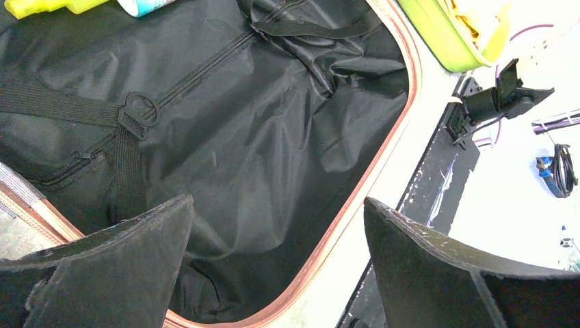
Prompt: What's the approach-axis offset to the bottle at pixel (20, 13) from the fingertips? I need it in cm. Return JSON.
Response: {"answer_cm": 18.0}

Prompt: Which side of the fingers is the bottle at pixel (20, 13) on, and how far over? I need it in cm. Return JSON. Count right as positive.
Response: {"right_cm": -22.8}

